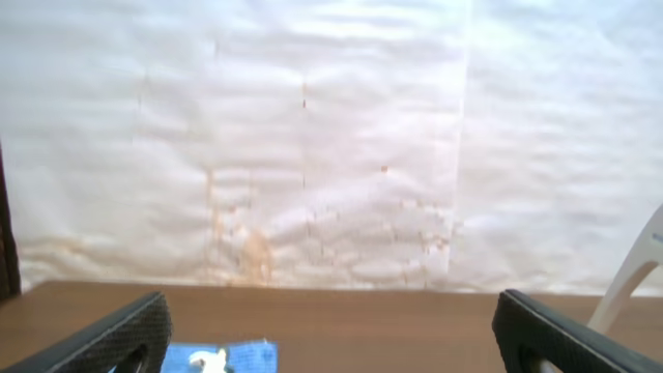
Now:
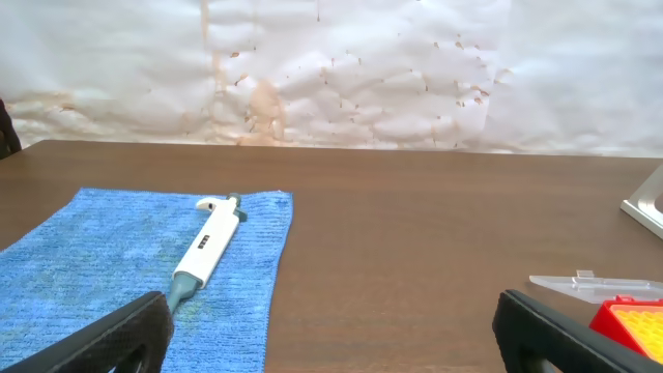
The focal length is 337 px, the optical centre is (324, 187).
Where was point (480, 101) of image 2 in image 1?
[442, 248]
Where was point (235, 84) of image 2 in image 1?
[230, 233]
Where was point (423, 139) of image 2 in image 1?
[395, 280]
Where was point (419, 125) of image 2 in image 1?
[391, 268]
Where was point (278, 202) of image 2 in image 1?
[264, 355]
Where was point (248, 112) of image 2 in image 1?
[239, 257]
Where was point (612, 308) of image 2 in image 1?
out of view
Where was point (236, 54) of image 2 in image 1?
[233, 210]
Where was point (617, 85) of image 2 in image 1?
[553, 235]
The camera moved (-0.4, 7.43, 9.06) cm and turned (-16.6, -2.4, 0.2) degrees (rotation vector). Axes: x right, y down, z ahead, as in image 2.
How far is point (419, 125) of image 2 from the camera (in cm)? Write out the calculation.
Match in image 1: (391, 268)
Lens distortion: small
Without the rotation = (391, 268) rotated by (16.6, 2.4, -0.2) degrees = (404, 169)
Disparity in y = 169 − 125 = 44 px
Pixels from centre = 169 − 187 = -18 px
Depth = (focal length × move down − pixels from centre × move ahead) / disparity = (337 × 7.43 − (-18) × 9.06) / 44 = (2503.91 − (-163.08)) / 44 = 2666.99 / 44 = 60.6 cm
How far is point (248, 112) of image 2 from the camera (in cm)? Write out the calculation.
Match in image 1: (239, 257)
Lens distortion: small
Without the rotation = (239, 257) rotated by (16.6, 2.4, -0.2) degrees = (255, 158)
Disparity in y = 158 − 112 = 46 px
Pixels from centre = 158 − 187 = -29 px
Depth = (focal length × move down − pixels from centre × move ahead) / disparity = (337 × 7.43 − (-29) × 9.06) / 46 = (2503.91 − (-262.74)) / 46 = 2766.65 / 46 = 60.1 cm
